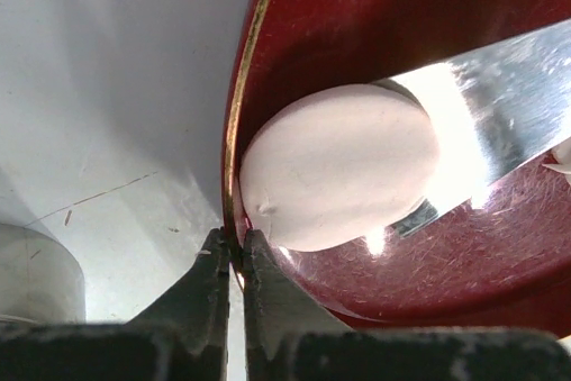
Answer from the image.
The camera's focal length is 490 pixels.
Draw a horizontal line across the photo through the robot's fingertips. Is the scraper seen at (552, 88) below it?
No.
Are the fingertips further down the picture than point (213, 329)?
No.
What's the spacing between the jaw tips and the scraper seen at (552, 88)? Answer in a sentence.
It's 103 millimeters.
